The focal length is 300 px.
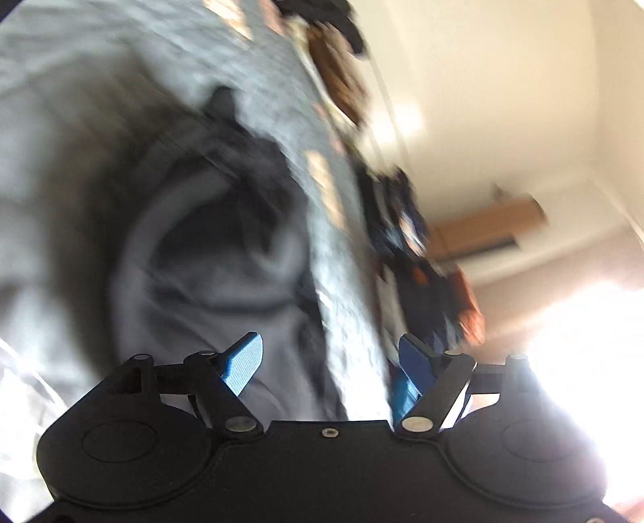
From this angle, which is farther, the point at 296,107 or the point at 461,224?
the point at 461,224

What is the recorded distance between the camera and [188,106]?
9.42 inches

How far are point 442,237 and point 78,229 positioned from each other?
217.1 cm

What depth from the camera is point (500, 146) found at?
174.9 centimetres

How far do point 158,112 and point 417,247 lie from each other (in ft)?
4.02

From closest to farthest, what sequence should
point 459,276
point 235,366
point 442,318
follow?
point 235,366, point 442,318, point 459,276

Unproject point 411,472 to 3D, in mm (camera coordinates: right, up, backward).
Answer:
(15, -39, -45)

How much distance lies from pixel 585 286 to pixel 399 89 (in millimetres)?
1648

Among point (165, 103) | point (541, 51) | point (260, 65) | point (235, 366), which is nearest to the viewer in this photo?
point (235, 366)

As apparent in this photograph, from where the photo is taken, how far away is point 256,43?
0.51 m

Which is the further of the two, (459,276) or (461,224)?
(461,224)

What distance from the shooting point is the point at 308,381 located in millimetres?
322

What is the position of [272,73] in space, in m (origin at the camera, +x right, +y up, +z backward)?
(-0.125, 0.425, -0.561)

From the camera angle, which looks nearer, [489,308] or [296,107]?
[296,107]

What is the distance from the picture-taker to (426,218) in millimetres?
2187

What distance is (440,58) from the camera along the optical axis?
1.30 meters

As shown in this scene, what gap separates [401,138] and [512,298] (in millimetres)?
1184

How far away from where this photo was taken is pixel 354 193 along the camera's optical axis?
1165 mm

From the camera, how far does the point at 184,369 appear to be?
0.09 metres

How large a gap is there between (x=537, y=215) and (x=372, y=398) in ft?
6.69

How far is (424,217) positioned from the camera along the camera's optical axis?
217.5 centimetres

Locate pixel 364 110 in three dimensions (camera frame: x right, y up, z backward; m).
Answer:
(0.166, 0.726, -1.275)

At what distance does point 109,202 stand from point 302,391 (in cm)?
26.0
